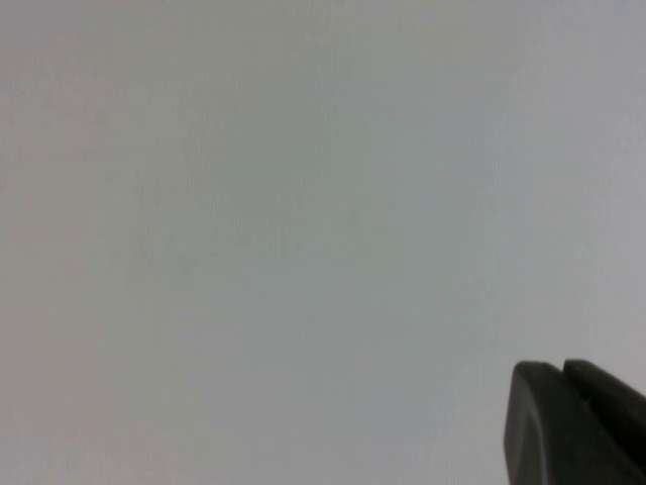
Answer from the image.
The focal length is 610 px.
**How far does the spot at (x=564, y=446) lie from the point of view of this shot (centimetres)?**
8.2 centimetres.

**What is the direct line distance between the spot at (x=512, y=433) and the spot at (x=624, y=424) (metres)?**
0.029 metres.

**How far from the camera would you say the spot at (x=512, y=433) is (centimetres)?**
11.7 centimetres.

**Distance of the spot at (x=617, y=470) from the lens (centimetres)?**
7.6 centimetres.

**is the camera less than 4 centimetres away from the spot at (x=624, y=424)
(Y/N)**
N.

